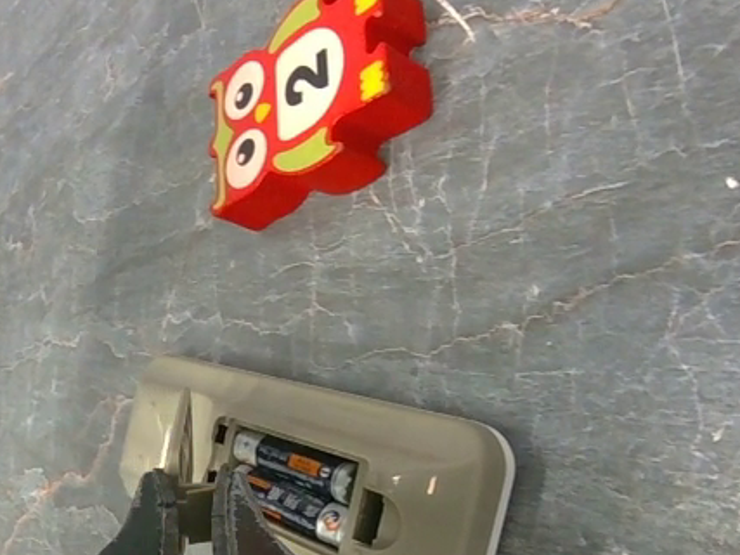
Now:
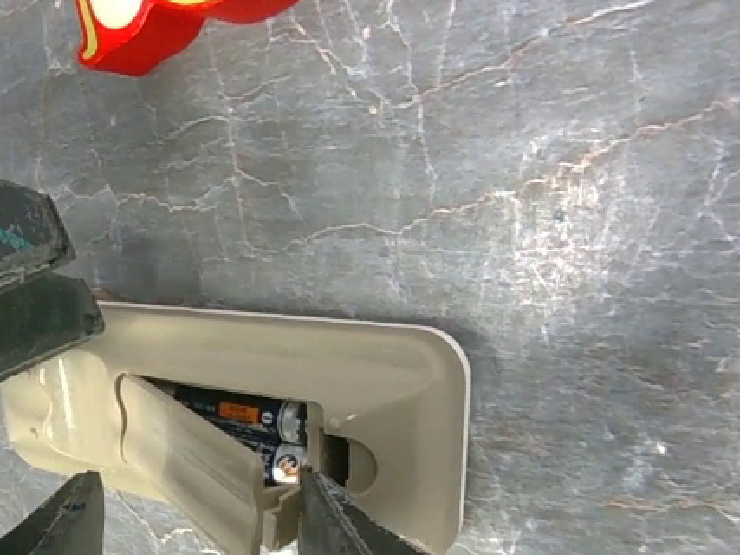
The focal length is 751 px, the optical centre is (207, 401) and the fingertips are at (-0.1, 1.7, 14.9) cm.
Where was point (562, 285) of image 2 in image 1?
[550, 403]
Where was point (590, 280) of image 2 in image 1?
[572, 399]
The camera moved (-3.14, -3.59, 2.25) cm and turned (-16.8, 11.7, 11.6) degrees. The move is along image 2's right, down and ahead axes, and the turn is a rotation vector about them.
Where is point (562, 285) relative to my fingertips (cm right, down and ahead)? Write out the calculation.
Match in image 1: (550, 403)
Lens distortion: small
Without the rotation = (550, 403) rotated by (16.8, -11.7, -11.6) degrees = (363, 131)
Disparity in x = 363 − 562 = -199 px
Pixels from centre = 363 − 207 = 156 px
Depth = (focal length × move right − pixels from centre × move ahead) / disparity = (751 × (-3.14) − 156 × 2.25) / (-199) = (-2358.14 − 351) / (-199) = -2709.14 / (-199) = 13.6 cm
Right of the camera = (x − centre x) × depth / focal length = (562 − 207) × 13.6 / 751 = 6.4 cm
Down from the camera = (y − centre y) × depth / focal length = (285 − 401) × 13.6 / 751 = -2.1 cm
From the fingertips = (right, down, depth) − fingertips = (6.4, -2.1, 13.6) − (-0.1, 1.7, 14.9) = (6.5, -3.8, -1.3) cm
Between the fingers? no
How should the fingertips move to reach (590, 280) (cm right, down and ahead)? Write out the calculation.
Match in image 1: (572, 399)
Lens distortion: small
Without the rotation = (572, 399) rotated by (16.8, -11.7, -11.6) degrees = (382, 123)
Disparity in x = 382 − 590 = -208 px
Pixels from centre = 382 − 207 = 175 px
Depth = (focal length × move right − pixels from centre × move ahead) / disparity = (751 × (-3.14) − 175 × 2.25) / (-208) = (-2358.14 − 393.75) / (-208) = -2751.89 / (-208) = 13.2 cm
Right of the camera = (x − centre x) × depth / focal length = (590 − 207) × 13.2 / 751 = 6.7 cm
Down from the camera = (y − centre y) × depth / focal length = (280 − 401) × 13.2 / 751 = -2.1 cm
From the fingertips = (right, down, depth) − fingertips = (6.7, -2.1, 13.2) − (-0.1, 1.7, 14.9) = (6.8, -3.8, -1.7) cm
Between the fingers? no
